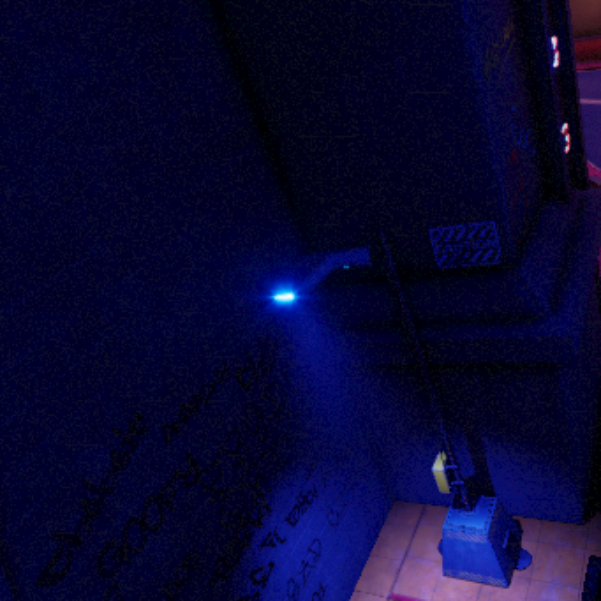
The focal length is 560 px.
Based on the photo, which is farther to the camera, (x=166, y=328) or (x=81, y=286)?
(x=166, y=328)

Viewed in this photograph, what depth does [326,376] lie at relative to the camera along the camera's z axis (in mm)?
8789

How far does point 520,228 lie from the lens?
7.49m

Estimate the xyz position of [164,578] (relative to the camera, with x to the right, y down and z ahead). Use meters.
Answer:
(-1.44, 3.03, 6.00)

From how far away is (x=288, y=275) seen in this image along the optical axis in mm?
5210

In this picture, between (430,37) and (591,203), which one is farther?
(591,203)

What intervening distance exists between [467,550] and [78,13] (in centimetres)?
832

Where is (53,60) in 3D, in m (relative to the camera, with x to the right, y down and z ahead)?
(-2.20, -2.13, 5.57)

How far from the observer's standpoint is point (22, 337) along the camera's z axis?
5.07 meters

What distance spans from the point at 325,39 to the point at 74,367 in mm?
4596

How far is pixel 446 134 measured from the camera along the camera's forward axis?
22.0 ft

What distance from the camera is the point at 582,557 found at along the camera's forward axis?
7.92 metres

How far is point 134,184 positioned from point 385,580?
7.19 metres

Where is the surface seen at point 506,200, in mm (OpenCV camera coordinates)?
(2604, -1227, 6974)

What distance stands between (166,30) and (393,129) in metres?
2.78

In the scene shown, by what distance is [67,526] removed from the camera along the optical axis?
17.1 feet

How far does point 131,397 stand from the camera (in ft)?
19.3

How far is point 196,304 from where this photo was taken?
6.71 metres

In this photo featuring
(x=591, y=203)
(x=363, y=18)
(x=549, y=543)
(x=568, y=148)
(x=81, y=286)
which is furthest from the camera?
(x=568, y=148)

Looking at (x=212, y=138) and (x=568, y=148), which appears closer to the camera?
(x=212, y=138)

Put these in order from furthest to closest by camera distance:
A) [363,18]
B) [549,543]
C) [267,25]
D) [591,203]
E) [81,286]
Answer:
[591,203] → [549,543] → [267,25] → [363,18] → [81,286]

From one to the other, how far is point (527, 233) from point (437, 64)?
2.79 m

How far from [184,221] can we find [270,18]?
265 cm
